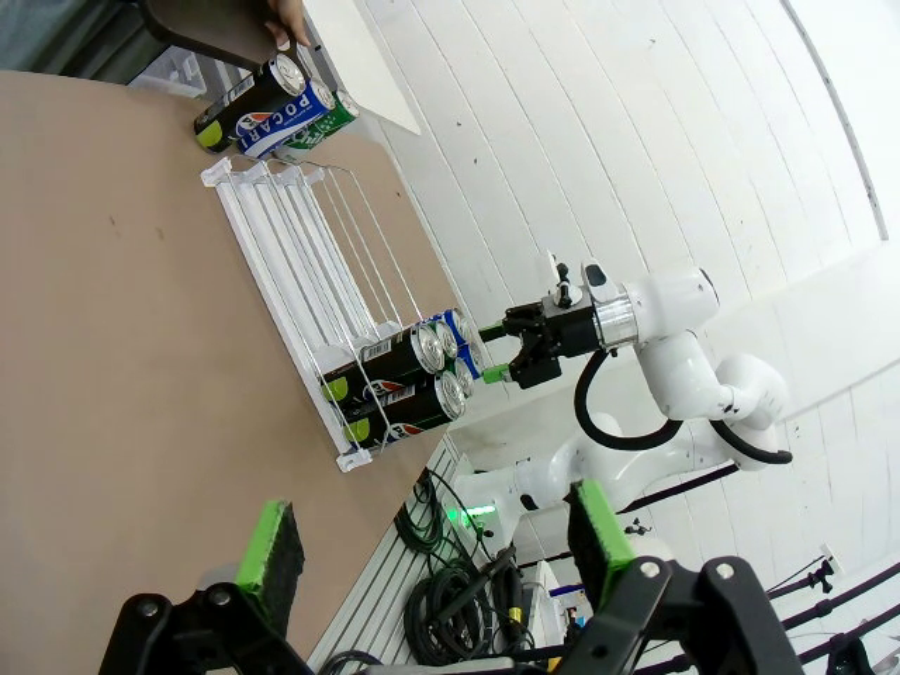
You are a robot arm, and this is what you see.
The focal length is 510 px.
**Question:** Looking at this picture, how long is the black can near (x=398, y=362) in centimeters? Digits only.
**Answer:** 14.0

**Question:** In terms of depth, which comes first from the camera: the white rack near (x=314, y=298) or the black can near (x=398, y=362)?
**Answer:** black can

**Question:** Looking at the black can near (x=398, y=362), how wide is it in centimeters? Digits only.
**Answer:** 5.4

